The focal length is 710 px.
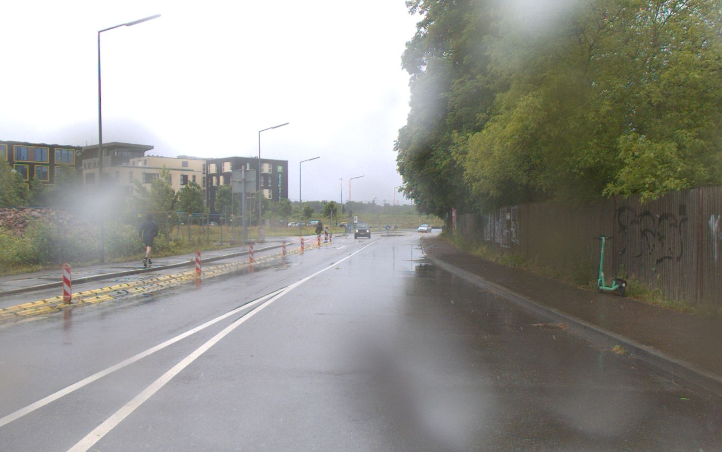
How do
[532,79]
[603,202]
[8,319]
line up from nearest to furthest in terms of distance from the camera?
[8,319] < [532,79] < [603,202]

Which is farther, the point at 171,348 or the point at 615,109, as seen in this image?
the point at 615,109

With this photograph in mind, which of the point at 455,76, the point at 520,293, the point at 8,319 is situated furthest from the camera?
the point at 455,76

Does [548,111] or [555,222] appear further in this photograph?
[555,222]

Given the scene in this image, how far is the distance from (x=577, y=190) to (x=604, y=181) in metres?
0.91

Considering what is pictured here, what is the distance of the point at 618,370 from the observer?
25.7ft

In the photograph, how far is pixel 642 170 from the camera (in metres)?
13.7

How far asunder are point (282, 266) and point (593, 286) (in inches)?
867

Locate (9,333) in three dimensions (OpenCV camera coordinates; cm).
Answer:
(-637, 186, 1306)

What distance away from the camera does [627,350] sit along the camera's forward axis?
9.11m

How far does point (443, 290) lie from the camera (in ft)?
225

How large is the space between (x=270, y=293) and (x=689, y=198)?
851cm

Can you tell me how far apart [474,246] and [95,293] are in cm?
2050

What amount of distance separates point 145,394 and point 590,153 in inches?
446

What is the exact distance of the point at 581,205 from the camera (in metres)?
18.4

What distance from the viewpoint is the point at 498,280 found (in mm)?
18139

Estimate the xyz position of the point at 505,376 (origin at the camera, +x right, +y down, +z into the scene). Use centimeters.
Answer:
(148, 146, 729)

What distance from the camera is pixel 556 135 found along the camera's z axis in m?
16.2

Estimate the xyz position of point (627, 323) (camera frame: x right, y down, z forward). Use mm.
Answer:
(3924, 1363, 10415)

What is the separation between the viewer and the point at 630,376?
734 centimetres

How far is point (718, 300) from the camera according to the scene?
38.5 ft

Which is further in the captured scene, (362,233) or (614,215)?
(362,233)

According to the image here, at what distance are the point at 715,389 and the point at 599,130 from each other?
1133cm
